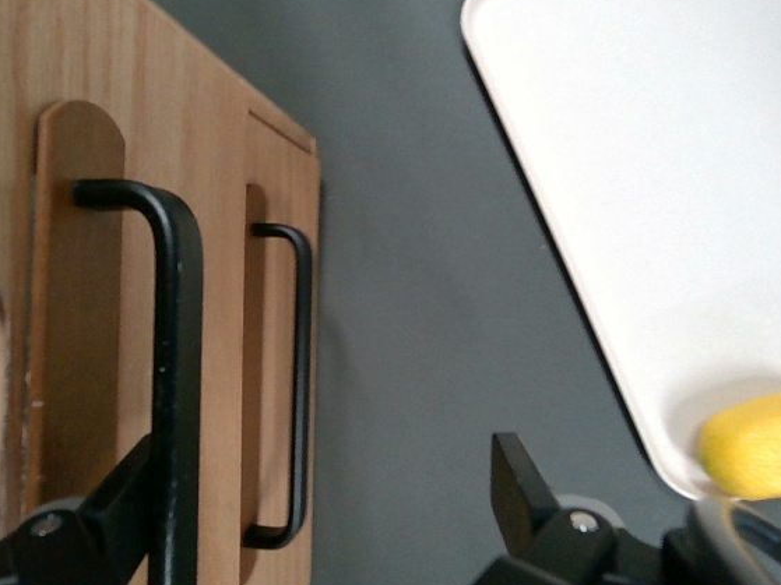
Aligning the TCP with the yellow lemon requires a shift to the right.
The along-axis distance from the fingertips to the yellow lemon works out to 142 mm.
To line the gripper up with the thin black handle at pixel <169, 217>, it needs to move 40 mm to the left.
